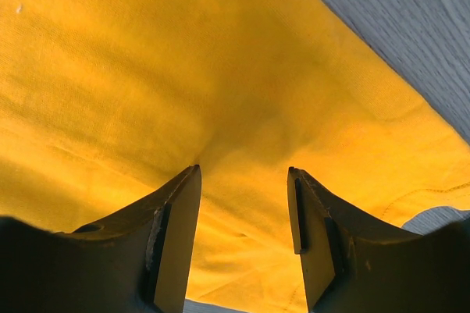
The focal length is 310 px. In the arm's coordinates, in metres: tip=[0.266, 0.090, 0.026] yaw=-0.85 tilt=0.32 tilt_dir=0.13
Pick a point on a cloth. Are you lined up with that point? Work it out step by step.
Cloth: at (150, 64)
Where the gripper would land: (242, 163)
Offset right in the picture ≈ -0.036 m
Offset up in the picture ≈ 0.057 m
Picture right, in the arm's axes = (cos(yaw), sin(yaw)) = (cos(-0.85), sin(-0.85)) = (0.660, -0.751)
Picture up, in the arm's axes = (-sin(yaw), cos(yaw)) = (0.751, 0.660)
Move = offset right × picture right + offset up × picture up = -0.036 × (0.660, -0.751) + 0.057 × (0.751, 0.660) = (0.019, 0.065) m
Target = tip + move = (0.266, 0.090) + (0.019, 0.065) = (0.285, 0.155) m
Length of the move = √(0.019² + 0.065²) = 0.068 m
Lined up (within 0.02 m)? 0.068 ≥ 0.02, so no
